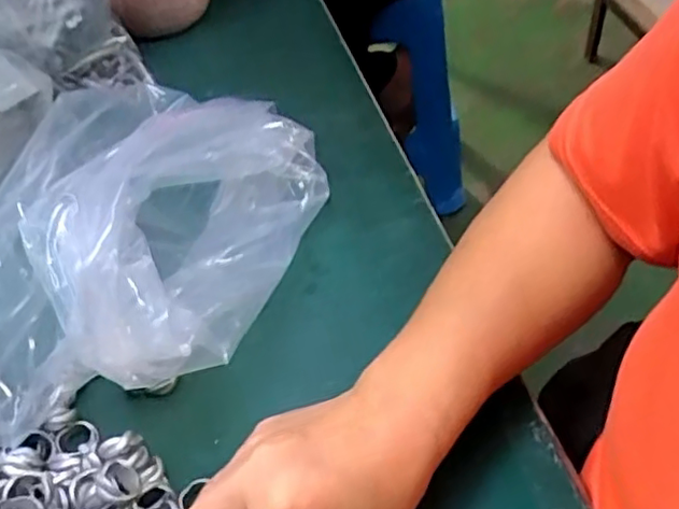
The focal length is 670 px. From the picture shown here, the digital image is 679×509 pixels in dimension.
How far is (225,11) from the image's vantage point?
66.3cm

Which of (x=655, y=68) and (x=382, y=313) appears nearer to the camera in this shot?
(x=655, y=68)

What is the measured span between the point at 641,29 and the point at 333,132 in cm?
117.0

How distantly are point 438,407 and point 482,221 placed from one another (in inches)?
4.34

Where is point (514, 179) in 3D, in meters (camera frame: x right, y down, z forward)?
(0.094, -0.040, 0.366)

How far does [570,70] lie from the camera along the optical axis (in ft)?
5.142

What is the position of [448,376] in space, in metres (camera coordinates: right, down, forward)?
(0.049, 0.055, 0.301)

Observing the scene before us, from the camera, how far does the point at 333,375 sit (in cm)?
42.0

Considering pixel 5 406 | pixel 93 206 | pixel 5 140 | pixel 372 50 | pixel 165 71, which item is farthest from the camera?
pixel 372 50

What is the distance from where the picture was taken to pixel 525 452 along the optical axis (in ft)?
1.140

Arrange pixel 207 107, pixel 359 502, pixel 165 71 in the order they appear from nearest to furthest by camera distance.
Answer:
pixel 359 502, pixel 207 107, pixel 165 71

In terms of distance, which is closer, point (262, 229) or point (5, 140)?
point (262, 229)

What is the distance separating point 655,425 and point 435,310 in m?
0.123

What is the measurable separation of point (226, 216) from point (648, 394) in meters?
0.308

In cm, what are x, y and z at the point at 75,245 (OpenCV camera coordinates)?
(-11.5, -0.4, 29.6)

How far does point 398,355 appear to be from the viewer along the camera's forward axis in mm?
322

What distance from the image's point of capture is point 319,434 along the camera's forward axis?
286 millimetres

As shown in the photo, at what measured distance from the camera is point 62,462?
0.347 m

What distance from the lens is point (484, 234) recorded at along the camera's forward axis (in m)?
0.350

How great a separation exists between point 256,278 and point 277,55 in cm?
31.3

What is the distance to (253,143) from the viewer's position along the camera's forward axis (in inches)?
17.73

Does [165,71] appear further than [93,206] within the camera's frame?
Yes

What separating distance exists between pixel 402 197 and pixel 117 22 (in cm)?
30.4
